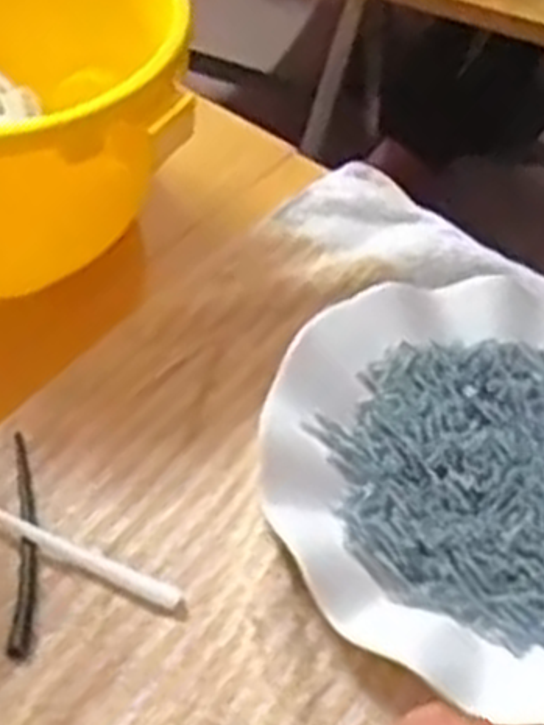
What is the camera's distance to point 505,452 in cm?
46.0

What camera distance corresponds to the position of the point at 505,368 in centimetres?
48.4

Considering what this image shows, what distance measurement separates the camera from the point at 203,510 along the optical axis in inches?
17.42

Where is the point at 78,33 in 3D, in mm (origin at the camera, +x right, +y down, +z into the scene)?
(-86, -146, 534)

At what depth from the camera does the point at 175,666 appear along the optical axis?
0.401 m

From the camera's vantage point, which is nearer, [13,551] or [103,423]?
[13,551]

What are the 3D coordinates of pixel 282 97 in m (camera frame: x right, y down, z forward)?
(0.013, -0.309, 1.421)

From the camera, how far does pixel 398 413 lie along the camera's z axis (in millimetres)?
463

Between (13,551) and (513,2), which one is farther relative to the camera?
(513,2)

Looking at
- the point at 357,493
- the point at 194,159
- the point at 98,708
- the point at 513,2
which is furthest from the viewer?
the point at 513,2

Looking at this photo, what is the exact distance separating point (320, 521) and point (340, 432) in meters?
0.040

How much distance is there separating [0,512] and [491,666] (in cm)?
16.6

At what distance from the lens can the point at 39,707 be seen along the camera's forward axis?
385mm

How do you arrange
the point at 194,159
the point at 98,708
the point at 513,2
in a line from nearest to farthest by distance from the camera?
the point at 98,708 < the point at 194,159 < the point at 513,2

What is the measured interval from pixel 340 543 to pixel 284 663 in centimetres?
4.4

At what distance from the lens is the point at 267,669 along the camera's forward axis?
400 mm

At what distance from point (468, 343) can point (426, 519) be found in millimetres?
85

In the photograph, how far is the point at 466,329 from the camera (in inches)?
19.42

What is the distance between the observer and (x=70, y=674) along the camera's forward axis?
0.394m

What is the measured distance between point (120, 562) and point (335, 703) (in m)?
0.083

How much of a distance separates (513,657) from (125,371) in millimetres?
178

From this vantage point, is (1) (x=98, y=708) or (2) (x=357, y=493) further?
(2) (x=357, y=493)

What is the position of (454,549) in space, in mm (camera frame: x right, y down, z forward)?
(61, 62, 431)
